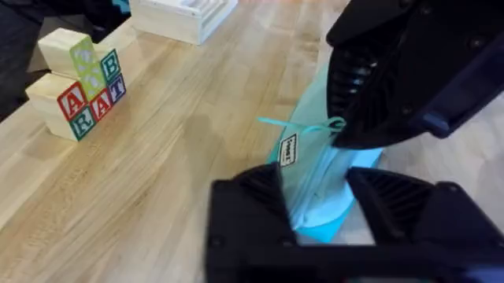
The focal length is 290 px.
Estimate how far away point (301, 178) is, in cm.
20.6
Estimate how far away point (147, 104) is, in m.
0.339
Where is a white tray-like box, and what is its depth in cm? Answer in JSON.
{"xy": [183, 14], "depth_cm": 40.8}
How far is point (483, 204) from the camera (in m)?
0.293
